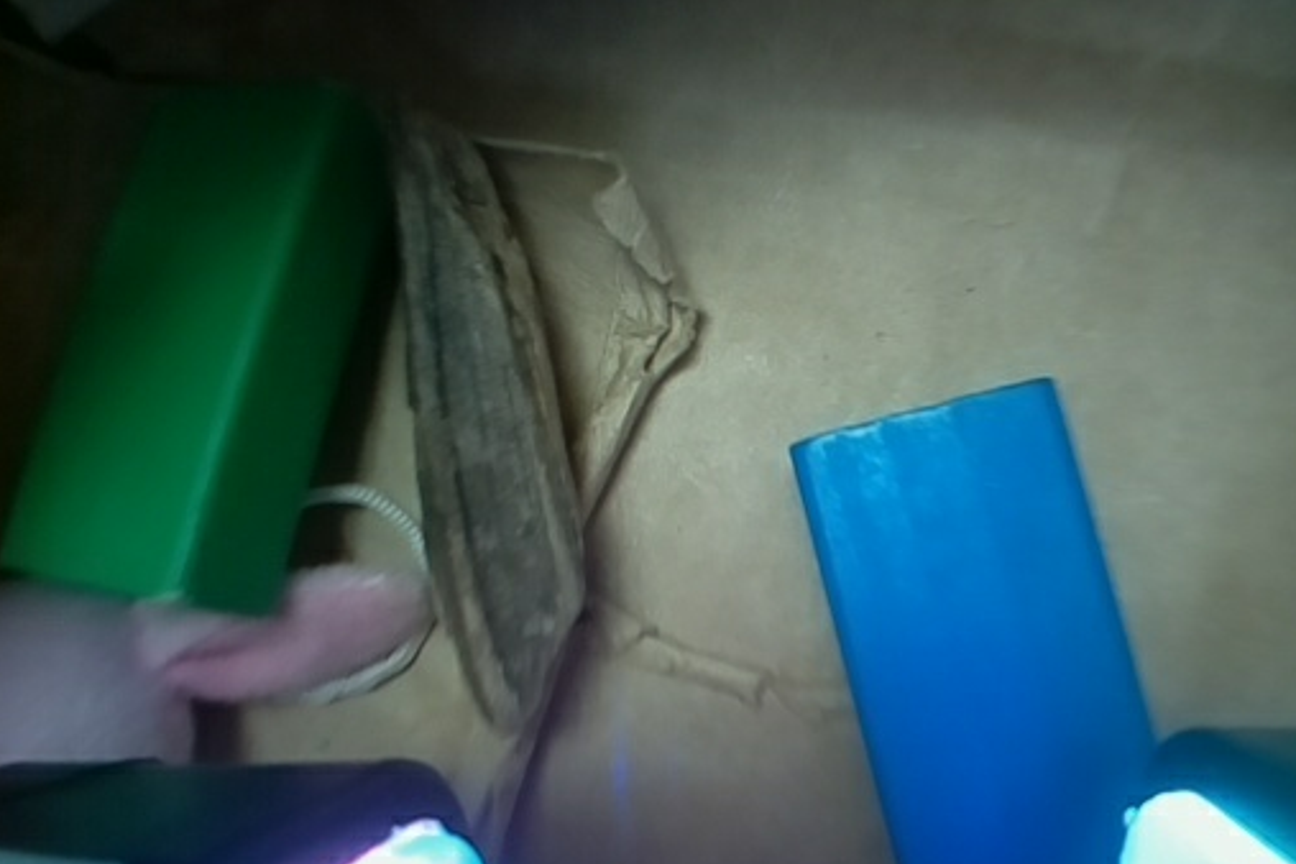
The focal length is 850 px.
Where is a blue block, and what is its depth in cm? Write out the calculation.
Position in the image: (995, 688)
Edge pixels: (865, 732), (1130, 663)
Size in the image = √((1130 − 865)² + (732 − 663)²) = 274 px
True size ≈ 2.8 cm
Depth = focal length × true size / size in the image = 850 × 2.8 / 274 = 8.7 cm
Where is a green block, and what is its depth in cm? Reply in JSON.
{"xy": [172, 458], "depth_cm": 8.7}
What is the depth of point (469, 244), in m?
0.091
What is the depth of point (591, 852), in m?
0.103
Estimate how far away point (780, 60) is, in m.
0.103
